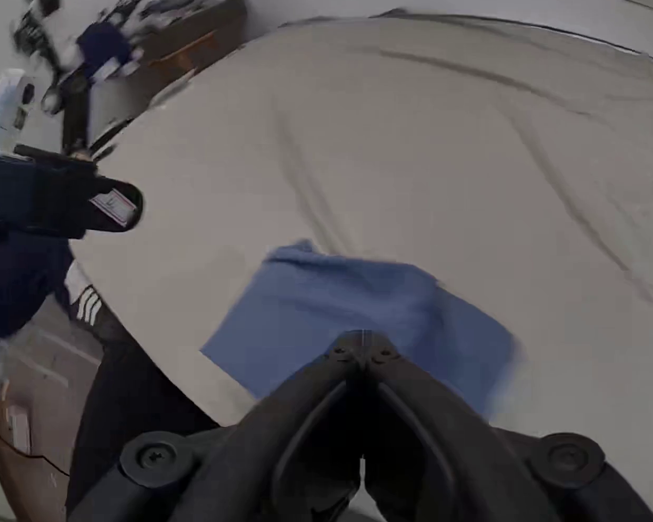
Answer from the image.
The distance between the lens and the surface at column 377, row 390 is 87 millimetres.
The depth of the surface at column 490, row 165 is 371 millimetres.
The vector from the surface at column 321, row 293 to the surface at column 368, row 196 has a length of 158 millimetres.
In the comparison between the surface at column 513, row 417 and the surface at column 368, row 196, the closer to the camera is the surface at column 513, row 417.
The vector from the surface at column 377, row 390 to the surface at column 571, row 207 has a length of 379 millimetres.
As far as I can tell, the surface at column 321, row 293 is 314 millimetres from the camera.
The surface at column 216, row 385 is at a depth of 293 millimetres.
The camera is separated from the surface at column 571, row 207 by 295 millimetres.
